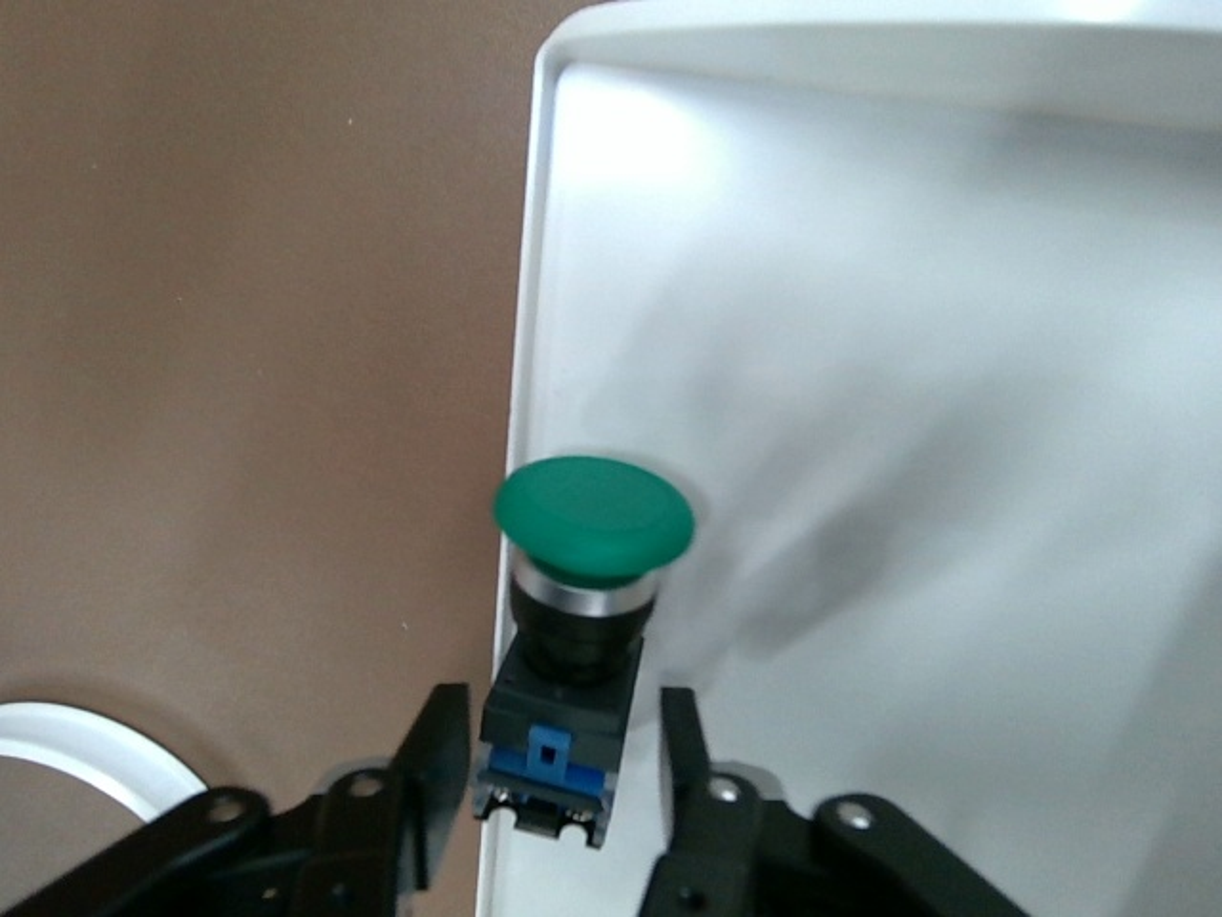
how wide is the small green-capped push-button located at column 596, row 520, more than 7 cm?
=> nope
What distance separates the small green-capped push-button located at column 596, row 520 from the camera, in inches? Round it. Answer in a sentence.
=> Looking through the camera, the small green-capped push-button located at column 596, row 520 is about 6 in away.
